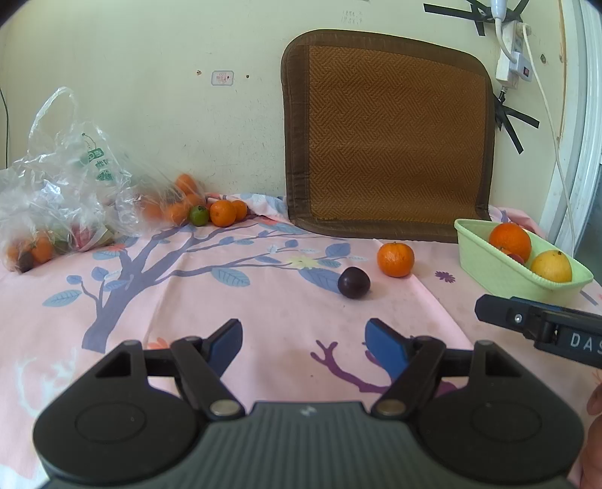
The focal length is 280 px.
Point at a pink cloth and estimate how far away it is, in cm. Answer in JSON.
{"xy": [226, 301], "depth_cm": 22.2}
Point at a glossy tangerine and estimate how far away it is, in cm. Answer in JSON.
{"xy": [395, 258], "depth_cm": 27.0}
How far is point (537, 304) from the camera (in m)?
0.123
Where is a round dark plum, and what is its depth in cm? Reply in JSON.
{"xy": [354, 282], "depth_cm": 23.5}
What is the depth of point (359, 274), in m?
0.239
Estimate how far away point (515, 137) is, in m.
0.428
